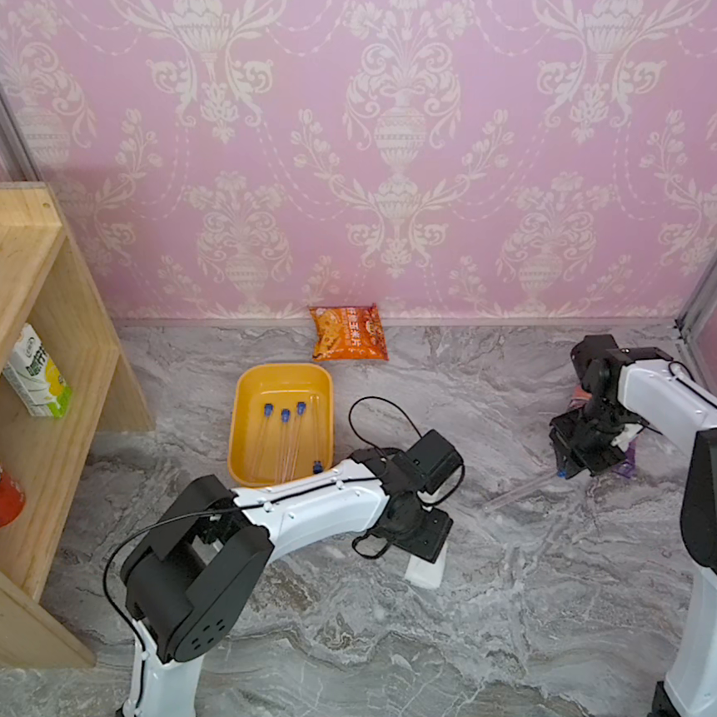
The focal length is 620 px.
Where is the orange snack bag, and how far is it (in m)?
(355, 331), 1.166 m
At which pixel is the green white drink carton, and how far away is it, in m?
(44, 393), 0.786 m
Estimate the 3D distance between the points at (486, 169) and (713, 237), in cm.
45.4
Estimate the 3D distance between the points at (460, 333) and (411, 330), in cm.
9.5
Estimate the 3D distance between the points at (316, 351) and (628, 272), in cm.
61.2
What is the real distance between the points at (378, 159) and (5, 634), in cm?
83.4
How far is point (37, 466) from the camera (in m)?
0.782
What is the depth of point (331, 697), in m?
0.803
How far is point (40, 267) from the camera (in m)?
0.693
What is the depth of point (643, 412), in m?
0.706
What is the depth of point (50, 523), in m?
0.734
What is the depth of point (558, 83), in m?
0.894
